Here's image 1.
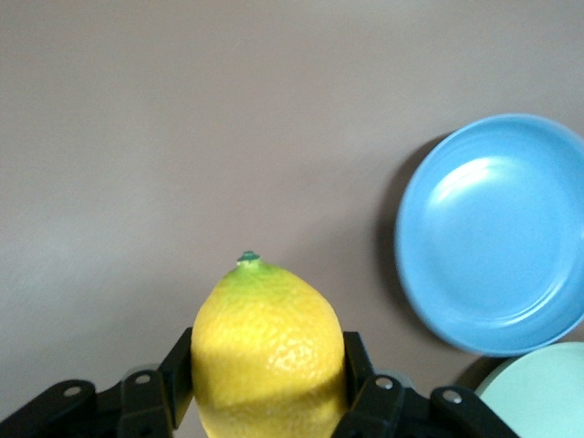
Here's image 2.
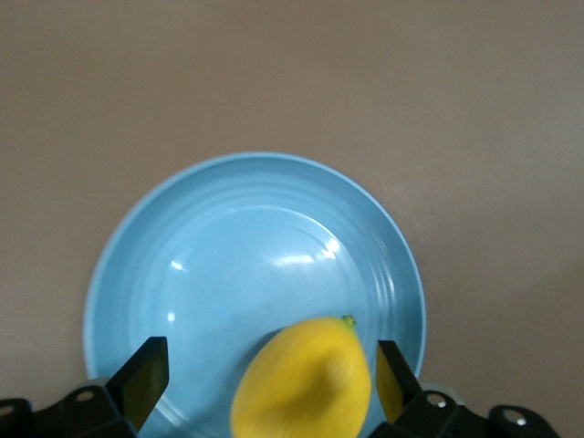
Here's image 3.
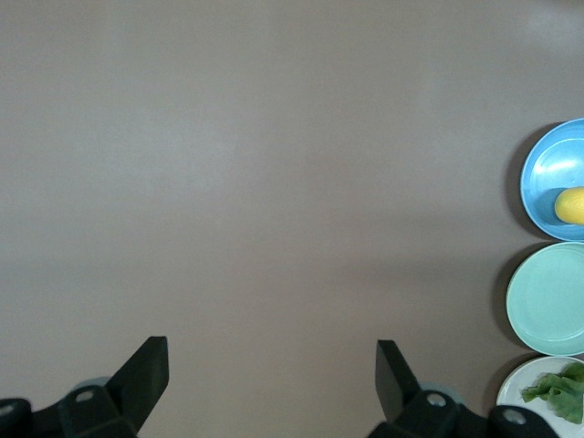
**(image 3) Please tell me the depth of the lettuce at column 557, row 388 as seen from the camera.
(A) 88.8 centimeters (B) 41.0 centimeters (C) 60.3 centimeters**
(C)

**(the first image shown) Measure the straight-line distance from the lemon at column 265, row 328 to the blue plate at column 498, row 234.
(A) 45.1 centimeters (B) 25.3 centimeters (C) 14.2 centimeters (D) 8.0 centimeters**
(B)

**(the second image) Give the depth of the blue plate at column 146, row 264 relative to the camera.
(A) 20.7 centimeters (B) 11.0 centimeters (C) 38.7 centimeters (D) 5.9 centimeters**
(A)

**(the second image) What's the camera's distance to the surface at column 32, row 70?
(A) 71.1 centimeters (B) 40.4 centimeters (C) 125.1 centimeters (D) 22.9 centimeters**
(D)

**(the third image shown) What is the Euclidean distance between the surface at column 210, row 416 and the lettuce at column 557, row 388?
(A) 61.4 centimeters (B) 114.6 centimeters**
(A)

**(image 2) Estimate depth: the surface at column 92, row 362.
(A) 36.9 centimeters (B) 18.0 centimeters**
(B)

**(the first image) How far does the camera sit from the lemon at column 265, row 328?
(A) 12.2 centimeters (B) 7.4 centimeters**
(A)

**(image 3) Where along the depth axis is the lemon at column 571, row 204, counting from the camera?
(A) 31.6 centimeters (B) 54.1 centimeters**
(B)

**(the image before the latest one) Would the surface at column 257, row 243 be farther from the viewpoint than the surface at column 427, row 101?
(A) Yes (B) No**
(B)

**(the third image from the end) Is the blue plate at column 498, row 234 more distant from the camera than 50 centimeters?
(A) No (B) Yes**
(A)

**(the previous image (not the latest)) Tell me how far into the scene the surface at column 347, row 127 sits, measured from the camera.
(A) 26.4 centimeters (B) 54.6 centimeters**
(A)

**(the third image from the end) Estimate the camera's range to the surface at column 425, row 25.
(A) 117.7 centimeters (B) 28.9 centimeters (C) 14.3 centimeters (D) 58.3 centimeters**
(B)

